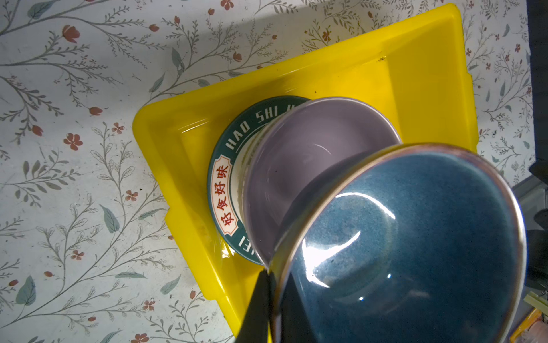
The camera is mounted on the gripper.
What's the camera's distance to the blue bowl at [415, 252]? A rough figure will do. Somewhere near 13 cm.
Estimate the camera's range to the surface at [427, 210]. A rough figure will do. Somewhere near 12 cm.
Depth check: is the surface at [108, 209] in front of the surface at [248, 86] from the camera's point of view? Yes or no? no
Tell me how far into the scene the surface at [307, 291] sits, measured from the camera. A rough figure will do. That's 13 cm.
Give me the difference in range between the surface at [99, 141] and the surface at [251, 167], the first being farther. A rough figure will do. The surface at [99, 141] sits 8 cm further back.
